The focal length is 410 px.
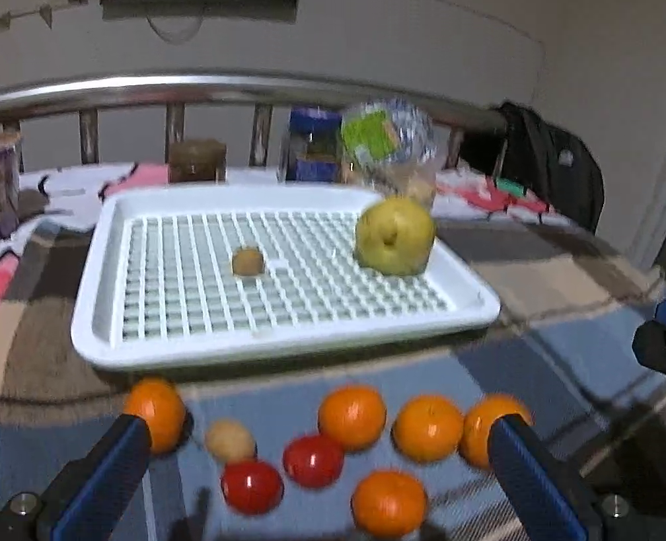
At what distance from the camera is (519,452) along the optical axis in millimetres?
88

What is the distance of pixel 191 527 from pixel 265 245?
0.266 metres

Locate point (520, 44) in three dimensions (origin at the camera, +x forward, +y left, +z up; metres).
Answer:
(1.797, -1.027, 1.247)

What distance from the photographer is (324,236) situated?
0.419m

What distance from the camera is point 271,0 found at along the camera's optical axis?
4.290 feet

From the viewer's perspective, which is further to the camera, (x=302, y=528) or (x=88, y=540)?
(x=302, y=528)

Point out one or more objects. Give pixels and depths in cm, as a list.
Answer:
- white tray (285, 334): 23.7 cm
- small brown fruit (249, 261): 31.7 cm
- pear (396, 245): 33.6 cm

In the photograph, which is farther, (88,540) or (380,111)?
(380,111)

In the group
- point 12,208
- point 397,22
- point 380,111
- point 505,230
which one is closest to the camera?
point 12,208

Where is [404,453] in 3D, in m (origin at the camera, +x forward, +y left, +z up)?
(0.210, -0.041, -0.102)

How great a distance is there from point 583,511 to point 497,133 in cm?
86.7

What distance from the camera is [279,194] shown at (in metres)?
0.445

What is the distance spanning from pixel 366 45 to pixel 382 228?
158.4cm

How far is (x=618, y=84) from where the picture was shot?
149.3 centimetres

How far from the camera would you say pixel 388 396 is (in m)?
0.257

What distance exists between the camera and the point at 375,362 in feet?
0.925

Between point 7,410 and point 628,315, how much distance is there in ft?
2.033

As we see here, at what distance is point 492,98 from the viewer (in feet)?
6.342
